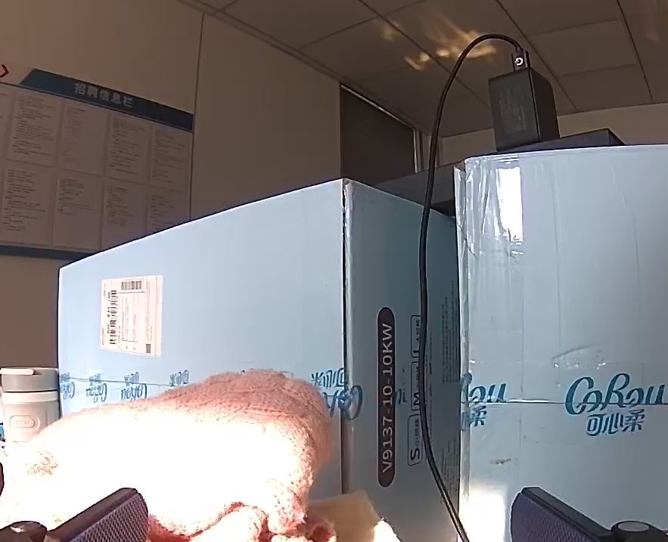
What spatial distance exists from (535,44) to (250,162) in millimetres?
1814

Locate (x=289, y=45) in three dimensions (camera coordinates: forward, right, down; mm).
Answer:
(3167, -256, -1348)

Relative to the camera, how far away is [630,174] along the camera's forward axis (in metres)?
0.273

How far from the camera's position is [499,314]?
298mm

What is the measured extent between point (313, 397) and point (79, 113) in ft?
7.446

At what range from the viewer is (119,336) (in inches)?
21.32

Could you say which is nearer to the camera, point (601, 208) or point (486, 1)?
point (601, 208)

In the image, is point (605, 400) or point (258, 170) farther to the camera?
point (258, 170)

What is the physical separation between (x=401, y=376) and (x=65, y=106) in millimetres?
2209

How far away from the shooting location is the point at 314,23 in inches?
115.62

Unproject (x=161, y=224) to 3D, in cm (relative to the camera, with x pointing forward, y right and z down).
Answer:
(243.8, -76.3, -21.9)

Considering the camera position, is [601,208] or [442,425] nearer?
[601,208]

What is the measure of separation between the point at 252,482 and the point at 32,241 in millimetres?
2058

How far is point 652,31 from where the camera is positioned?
2.660 metres

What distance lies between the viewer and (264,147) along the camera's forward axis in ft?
9.905

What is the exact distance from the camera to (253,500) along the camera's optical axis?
0.216 metres

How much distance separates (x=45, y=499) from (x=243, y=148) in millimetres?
2781

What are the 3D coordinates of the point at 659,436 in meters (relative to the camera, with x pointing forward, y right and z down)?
(0.246, 0.168, 0.079)

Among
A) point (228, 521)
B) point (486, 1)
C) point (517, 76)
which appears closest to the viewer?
point (228, 521)

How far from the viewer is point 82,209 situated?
2.131 meters

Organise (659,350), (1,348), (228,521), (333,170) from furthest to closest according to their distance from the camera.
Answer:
1. (333,170)
2. (1,348)
3. (659,350)
4. (228,521)

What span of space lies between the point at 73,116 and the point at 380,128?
2.347 m

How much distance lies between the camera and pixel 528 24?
2.824 m
